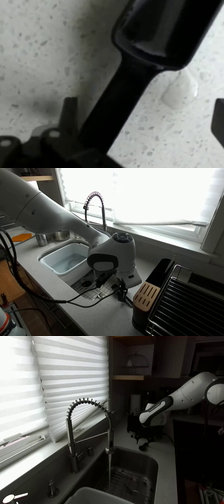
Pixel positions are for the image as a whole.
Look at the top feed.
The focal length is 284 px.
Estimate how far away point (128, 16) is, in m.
0.133
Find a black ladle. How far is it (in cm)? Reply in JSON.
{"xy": [173, 16], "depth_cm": 13.3}
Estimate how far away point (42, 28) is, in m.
0.151
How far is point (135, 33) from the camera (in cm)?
13.6
